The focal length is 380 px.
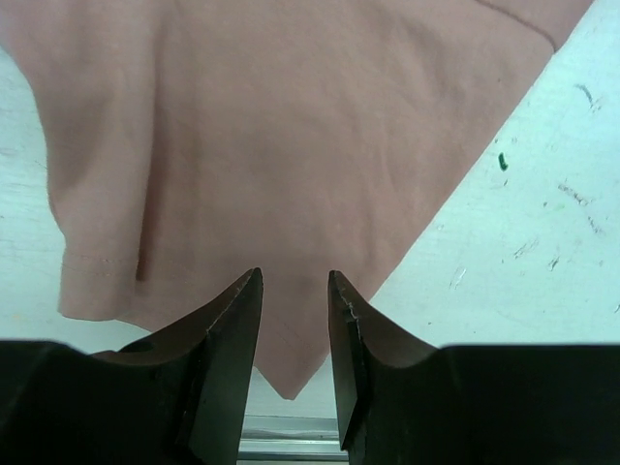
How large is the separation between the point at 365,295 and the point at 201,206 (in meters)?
0.09

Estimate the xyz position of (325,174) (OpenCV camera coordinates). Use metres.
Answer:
(0.007, -0.028, 0.170)

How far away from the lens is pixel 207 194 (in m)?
0.17

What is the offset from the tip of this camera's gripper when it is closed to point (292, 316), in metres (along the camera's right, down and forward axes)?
(-0.003, 0.023, 0.041)

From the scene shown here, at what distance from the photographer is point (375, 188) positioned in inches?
6.83

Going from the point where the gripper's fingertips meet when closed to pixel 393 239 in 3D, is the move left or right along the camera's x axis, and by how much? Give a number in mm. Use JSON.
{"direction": "right", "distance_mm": 46}

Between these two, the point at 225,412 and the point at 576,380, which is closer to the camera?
the point at 576,380

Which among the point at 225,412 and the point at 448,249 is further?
the point at 448,249

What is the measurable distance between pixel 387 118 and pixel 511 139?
6.0 centimetres

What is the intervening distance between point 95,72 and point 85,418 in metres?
0.15

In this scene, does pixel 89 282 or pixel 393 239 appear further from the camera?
pixel 393 239

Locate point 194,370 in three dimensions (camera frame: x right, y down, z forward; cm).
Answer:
(-1.9, 2.2, 6.2)

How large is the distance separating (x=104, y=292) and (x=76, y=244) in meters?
0.02

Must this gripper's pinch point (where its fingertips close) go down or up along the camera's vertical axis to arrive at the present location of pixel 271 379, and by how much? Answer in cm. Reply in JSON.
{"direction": "down", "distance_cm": 5.8}

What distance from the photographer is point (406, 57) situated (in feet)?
0.51

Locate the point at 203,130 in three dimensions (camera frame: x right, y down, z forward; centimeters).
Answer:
(-4.5, -4.6, 16.0)

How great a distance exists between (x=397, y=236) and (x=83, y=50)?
0.15m

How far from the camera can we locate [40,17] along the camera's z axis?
142 mm

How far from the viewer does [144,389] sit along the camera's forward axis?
4.8cm

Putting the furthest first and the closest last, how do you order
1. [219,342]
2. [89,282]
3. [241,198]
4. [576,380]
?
[241,198]
[89,282]
[219,342]
[576,380]

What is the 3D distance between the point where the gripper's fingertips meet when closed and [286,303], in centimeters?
4.3

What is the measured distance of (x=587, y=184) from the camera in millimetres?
181

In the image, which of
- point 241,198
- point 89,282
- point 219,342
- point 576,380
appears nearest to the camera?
point 576,380

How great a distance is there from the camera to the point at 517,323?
20.4cm

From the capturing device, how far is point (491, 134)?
168 millimetres

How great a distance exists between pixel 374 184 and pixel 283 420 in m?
0.14

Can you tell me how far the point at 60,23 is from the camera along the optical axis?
143 mm
